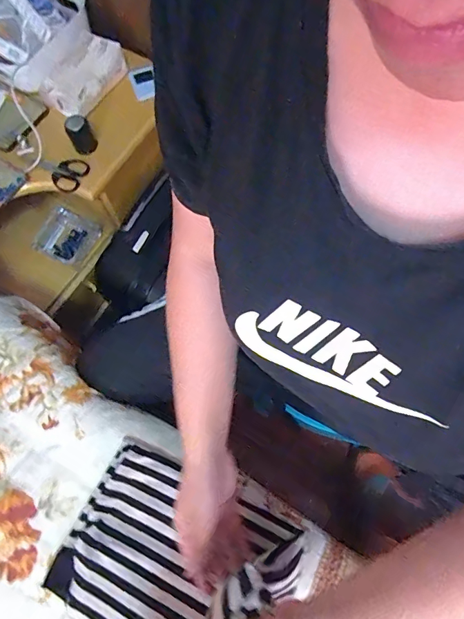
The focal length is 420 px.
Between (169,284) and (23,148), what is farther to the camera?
(23,148)

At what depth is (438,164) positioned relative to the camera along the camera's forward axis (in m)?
0.189

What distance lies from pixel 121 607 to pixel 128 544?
0.192 ft

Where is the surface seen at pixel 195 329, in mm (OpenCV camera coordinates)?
(-37, 20, 419)

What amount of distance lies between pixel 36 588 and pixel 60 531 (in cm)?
6.2

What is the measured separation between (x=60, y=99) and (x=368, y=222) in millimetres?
716

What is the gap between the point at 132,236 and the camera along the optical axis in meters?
0.757

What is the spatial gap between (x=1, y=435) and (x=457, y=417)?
520mm

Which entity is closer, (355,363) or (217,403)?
(355,363)

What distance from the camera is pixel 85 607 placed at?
0.455 metres

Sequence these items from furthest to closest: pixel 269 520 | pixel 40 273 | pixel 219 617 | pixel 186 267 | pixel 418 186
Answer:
pixel 40 273 → pixel 269 520 → pixel 186 267 → pixel 219 617 → pixel 418 186

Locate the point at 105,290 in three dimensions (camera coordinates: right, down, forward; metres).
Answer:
(-0.219, -0.033, 0.726)

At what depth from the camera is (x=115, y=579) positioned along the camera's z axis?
0.462 m

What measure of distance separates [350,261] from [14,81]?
75.3cm

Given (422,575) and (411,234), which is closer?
(411,234)

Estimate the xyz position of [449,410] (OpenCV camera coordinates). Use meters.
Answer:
(0.122, 0.056, 0.236)

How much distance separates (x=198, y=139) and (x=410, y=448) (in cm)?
23.8

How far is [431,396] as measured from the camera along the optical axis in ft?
0.783

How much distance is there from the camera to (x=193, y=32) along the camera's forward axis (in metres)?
0.231

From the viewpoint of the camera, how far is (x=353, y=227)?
0.227 m

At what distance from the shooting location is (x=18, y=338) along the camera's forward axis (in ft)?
1.942

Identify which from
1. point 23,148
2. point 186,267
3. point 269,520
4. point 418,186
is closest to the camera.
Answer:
point 418,186

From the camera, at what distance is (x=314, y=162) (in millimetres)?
220
